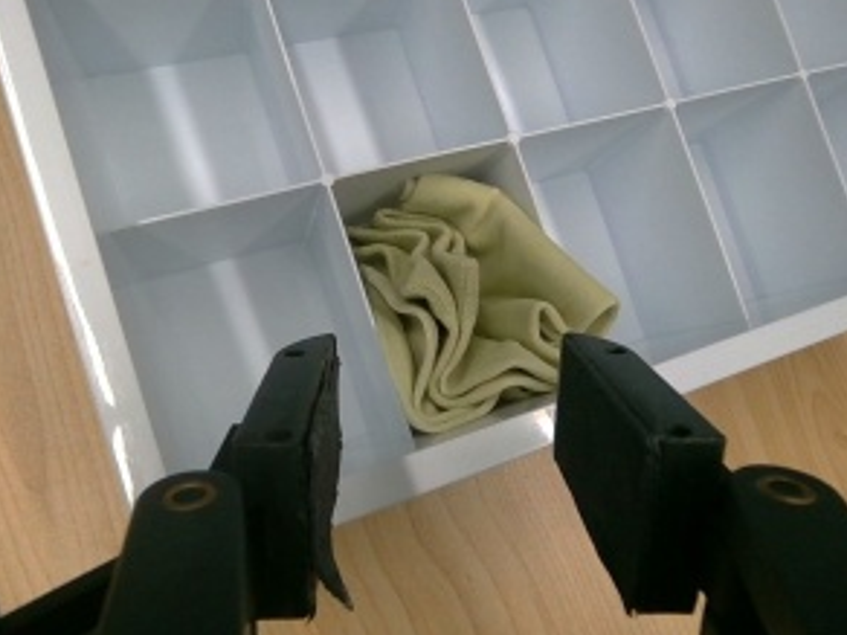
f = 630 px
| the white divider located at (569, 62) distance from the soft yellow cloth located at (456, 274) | 13 cm |
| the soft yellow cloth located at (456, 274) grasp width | 6 cm |
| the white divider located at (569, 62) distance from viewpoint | 25 cm |
